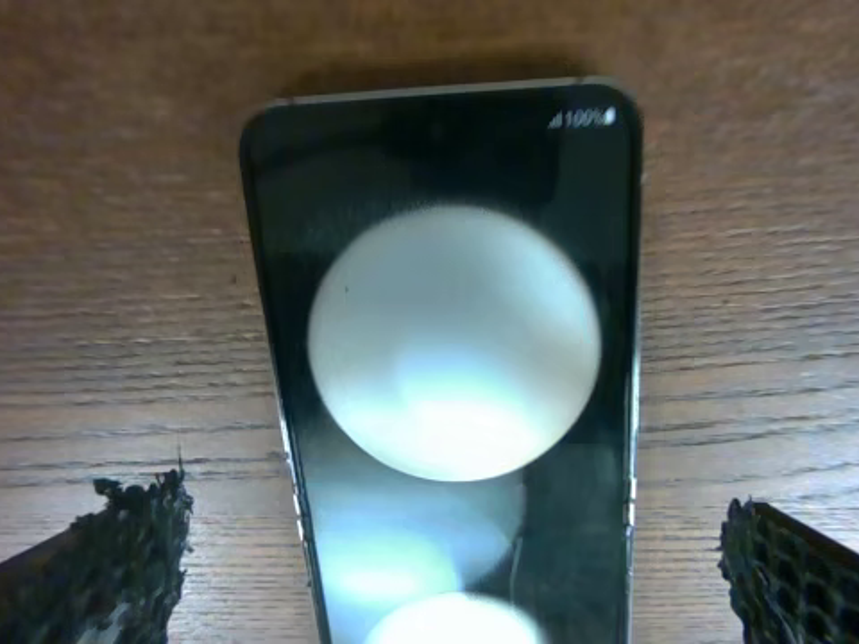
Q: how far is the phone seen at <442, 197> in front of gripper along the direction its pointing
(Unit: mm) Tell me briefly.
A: About 32 millimeters, forward only.
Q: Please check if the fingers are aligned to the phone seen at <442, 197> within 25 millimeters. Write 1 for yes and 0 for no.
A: 0
